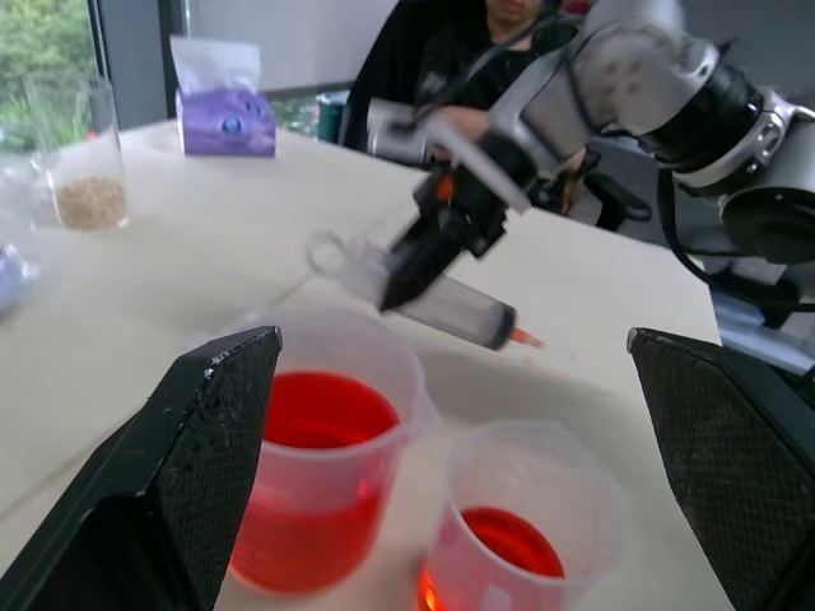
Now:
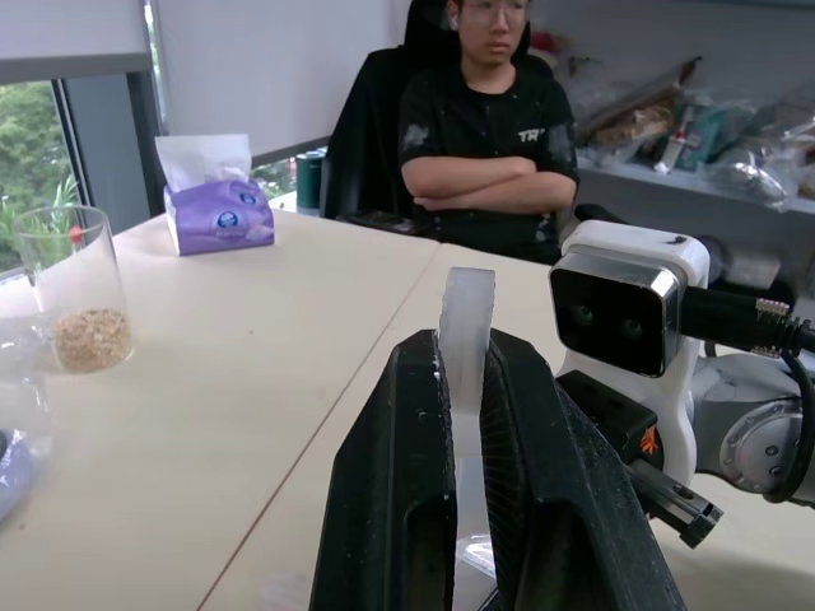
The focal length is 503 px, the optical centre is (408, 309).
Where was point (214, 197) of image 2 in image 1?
[221, 103]
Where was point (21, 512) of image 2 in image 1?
[9, 316]
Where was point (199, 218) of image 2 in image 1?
[205, 119]
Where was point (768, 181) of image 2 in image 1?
hidden
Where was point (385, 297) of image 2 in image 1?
[367, 210]
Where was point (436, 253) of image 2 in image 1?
hidden
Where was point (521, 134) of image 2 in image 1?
hidden
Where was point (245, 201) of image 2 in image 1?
[250, 111]
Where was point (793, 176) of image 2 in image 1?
hidden
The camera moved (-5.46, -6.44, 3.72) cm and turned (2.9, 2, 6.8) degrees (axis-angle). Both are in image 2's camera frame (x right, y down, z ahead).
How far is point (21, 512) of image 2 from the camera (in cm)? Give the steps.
In image 1: (9, 316)
Lens distortion: too large to triangulate
Depth ≈ 28.7 cm
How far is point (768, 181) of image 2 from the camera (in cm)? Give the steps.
In image 1: hidden, so can't triangulate
Depth ≈ 126.0 cm
